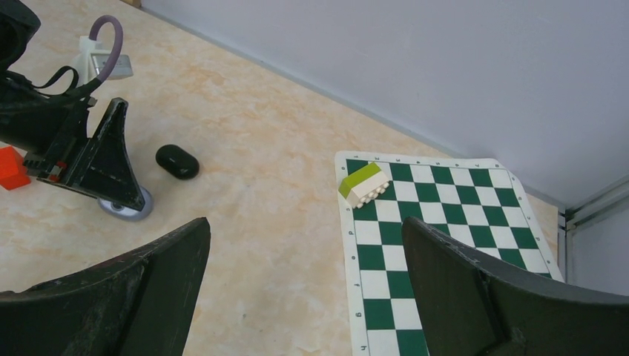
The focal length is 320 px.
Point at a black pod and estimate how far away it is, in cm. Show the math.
Pixel: (179, 163)
Edge pixels: (159, 149), (196, 174)
Size in pixels = sqrt((196 - 159)^2 + (174 - 149)^2) = 45 px
Real size: about 6.5 cm
Depth = focal length * real size / size in pixels = 320 * 6.5 / 45 = 46.2 cm
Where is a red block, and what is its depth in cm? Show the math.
Pixel: (14, 178)
Edge pixels: (3, 147), (16, 186)
Size in pixels = sqrt((16 - 3)^2 + (186 - 147)^2) = 41 px
Real size: about 5.5 cm
Depth = focal length * real size / size in pixels = 320 * 5.5 / 41 = 42.9 cm
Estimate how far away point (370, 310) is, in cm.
40.4
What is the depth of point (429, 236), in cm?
11.6
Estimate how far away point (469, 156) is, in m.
0.60
